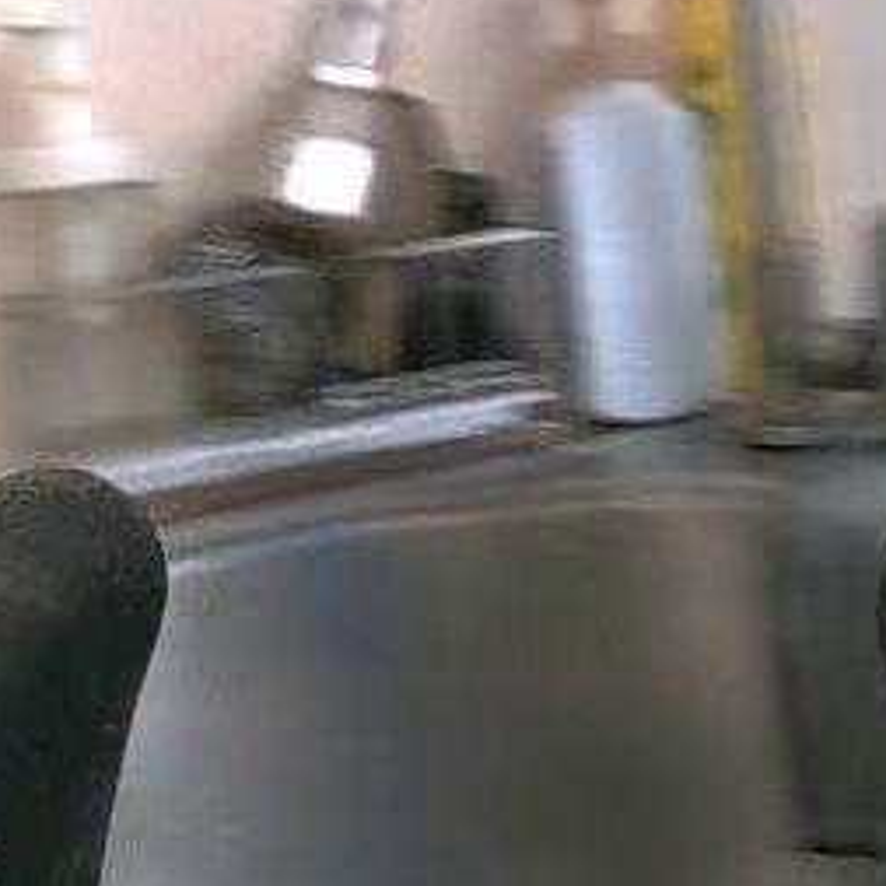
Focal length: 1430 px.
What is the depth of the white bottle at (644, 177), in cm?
54.8
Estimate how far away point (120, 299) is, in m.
0.51
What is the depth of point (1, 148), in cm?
52.5
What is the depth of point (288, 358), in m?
0.51
